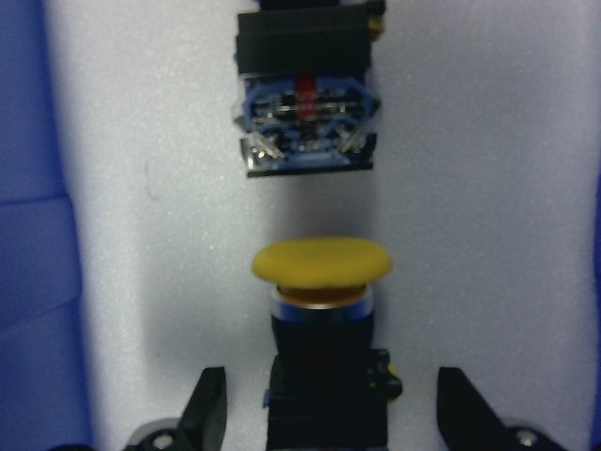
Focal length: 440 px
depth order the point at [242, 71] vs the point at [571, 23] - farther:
point at [571, 23]
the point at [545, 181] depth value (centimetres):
13.8
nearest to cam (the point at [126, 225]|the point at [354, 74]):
point at [354, 74]
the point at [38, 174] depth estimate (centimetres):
12.8
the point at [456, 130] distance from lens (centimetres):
13.7
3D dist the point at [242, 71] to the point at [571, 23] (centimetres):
10.3
